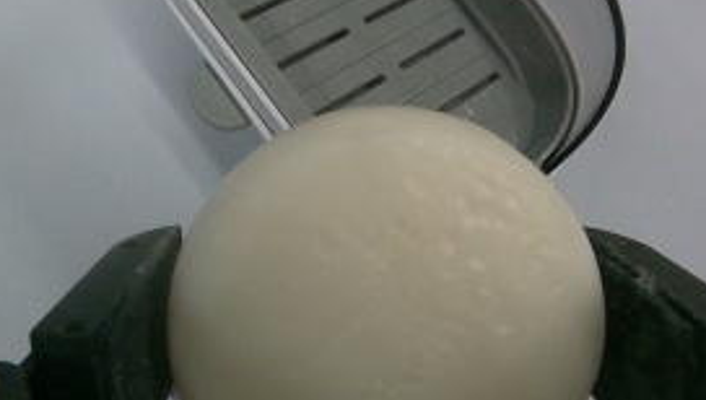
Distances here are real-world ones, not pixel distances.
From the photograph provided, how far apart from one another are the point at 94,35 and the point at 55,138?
0.123 ft

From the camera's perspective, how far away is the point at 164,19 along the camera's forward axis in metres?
0.190

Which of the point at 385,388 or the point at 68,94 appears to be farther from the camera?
the point at 68,94

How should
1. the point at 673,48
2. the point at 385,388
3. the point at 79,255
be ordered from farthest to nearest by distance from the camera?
1. the point at 673,48
2. the point at 79,255
3. the point at 385,388

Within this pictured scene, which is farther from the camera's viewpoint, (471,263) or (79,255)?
(79,255)

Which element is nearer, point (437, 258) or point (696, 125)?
point (437, 258)

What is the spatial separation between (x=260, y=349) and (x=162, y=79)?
0.136m

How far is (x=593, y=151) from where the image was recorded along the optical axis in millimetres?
190

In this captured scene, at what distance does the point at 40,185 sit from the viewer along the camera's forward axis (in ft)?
0.574

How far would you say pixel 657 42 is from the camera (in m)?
0.200

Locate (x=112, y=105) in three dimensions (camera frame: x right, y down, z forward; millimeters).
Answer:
(-78, -31, 182)

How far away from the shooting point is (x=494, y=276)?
0.075 meters

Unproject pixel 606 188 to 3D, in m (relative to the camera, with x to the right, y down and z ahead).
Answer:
(0.082, -0.004, 0.188)

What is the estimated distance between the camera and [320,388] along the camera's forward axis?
73 millimetres

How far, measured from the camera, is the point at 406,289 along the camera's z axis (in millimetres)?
74

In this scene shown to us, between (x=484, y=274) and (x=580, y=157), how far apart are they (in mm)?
130

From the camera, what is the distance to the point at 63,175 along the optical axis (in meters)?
0.176

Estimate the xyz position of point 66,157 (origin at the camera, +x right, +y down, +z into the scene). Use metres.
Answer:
(-0.092, -0.014, 0.177)

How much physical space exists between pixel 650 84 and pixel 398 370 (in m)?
0.167

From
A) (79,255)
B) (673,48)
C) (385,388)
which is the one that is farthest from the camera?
(673,48)

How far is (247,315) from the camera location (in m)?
0.075

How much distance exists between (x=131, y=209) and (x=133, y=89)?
4.0 cm

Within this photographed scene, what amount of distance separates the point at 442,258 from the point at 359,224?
0.012m
